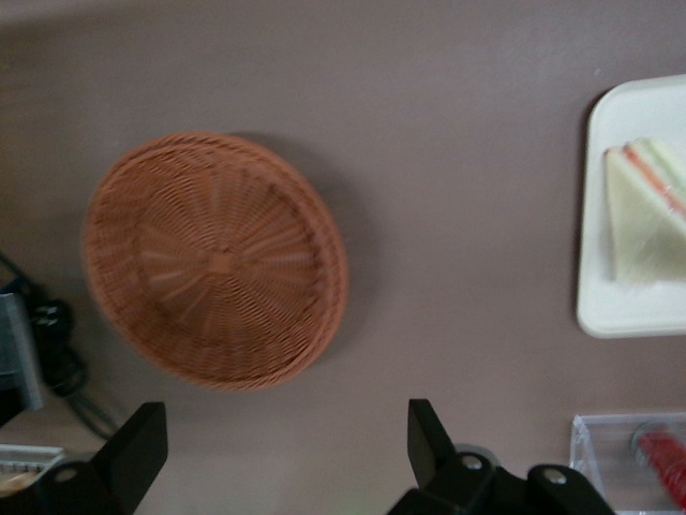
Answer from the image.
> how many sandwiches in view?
There is one sandwich, partly cut off by the frame.
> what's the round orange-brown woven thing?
a wicker-style basket
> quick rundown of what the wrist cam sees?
Looking down at a plain greyish-brown surface with a round woven basket left of centre and a white tray holding a sandwich at the right edge. A clear container with something red in it is at the lower right, and dark cables run along the left edge. Black gripper parts show at the bottom.
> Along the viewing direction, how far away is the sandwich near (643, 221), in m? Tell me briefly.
From the viewpoint of this photo, the sandwich near (643, 221) is 0.429 m away.
